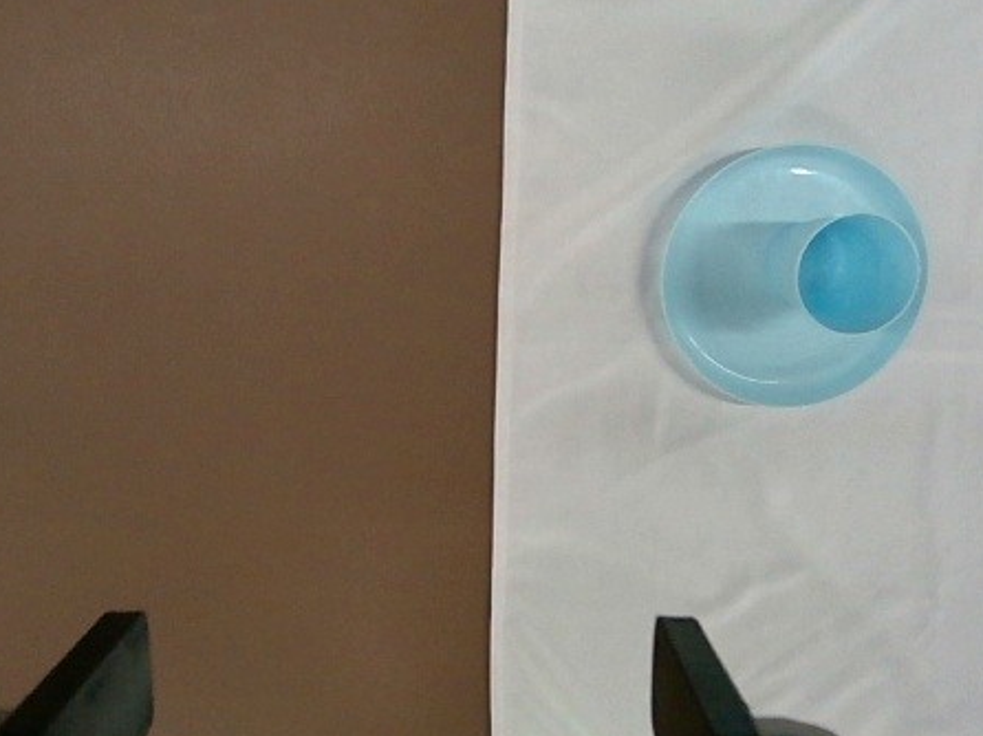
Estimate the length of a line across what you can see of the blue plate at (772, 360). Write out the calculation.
Actual span: about 18.3 cm
Edges: (794, 146), (794, 404)
Span in pixels = 404 - 146 = 258 px
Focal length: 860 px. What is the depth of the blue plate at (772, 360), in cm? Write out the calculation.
Depth = focal length * actual span / span in pixels = 860 * 18.3 / 258 = 61.0 cm
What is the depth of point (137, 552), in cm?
66.5
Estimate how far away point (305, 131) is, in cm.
59.9
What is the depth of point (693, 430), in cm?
63.1
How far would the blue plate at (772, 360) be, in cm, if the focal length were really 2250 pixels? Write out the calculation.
Depth = focal length * actual span / span in pixels = 2250 * 18.3 / 258 = 159.6 cm
